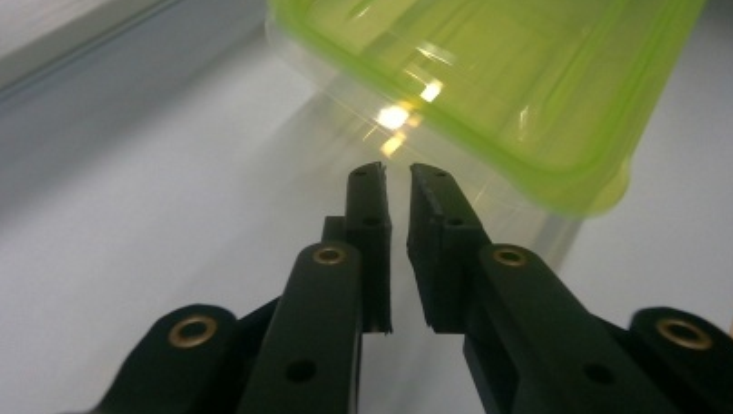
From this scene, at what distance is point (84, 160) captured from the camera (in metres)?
0.137

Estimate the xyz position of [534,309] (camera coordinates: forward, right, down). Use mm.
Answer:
(63, 27, 17)

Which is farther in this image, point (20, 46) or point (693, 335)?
point (20, 46)

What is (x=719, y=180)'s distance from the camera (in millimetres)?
168

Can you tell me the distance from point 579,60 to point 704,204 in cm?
8.2

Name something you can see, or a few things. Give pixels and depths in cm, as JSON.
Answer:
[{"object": "box", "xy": [494, 82], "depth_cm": 17.3}]

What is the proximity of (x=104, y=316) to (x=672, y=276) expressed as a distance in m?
0.196

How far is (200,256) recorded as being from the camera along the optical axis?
12.8cm

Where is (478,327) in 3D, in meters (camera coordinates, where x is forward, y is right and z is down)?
(0.076, 0.022, 0.024)

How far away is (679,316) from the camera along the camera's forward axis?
0.063 meters

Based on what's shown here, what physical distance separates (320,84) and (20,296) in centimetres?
12.4

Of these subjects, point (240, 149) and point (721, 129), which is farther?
point (721, 129)

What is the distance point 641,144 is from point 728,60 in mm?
85

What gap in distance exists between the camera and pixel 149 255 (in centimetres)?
12.7

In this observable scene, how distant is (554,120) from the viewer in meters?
0.169

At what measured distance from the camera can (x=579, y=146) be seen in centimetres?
16.5

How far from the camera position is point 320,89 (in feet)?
0.532

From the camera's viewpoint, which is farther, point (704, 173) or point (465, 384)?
point (704, 173)
